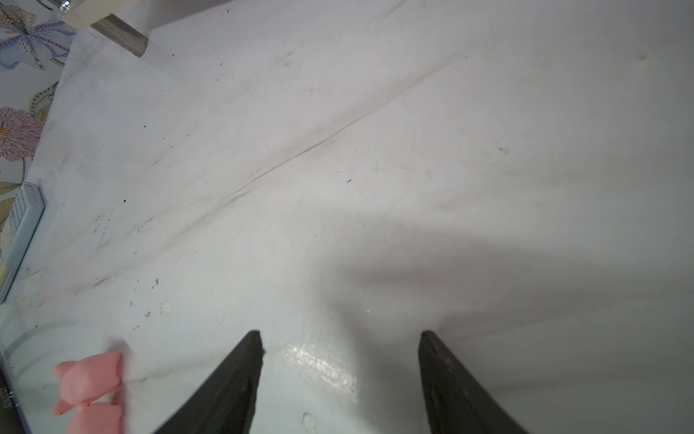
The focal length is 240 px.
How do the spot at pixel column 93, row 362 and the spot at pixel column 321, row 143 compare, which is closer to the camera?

the spot at pixel column 321, row 143

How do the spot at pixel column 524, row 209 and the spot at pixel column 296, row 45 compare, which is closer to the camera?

the spot at pixel column 524, row 209

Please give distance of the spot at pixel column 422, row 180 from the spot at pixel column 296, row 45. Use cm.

12.8 centimetres

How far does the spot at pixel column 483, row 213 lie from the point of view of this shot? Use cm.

9.9 centimetres

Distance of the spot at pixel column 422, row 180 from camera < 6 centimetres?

nope

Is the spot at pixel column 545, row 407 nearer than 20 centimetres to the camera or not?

yep

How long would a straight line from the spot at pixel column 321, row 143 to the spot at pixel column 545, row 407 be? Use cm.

14.0 centimetres

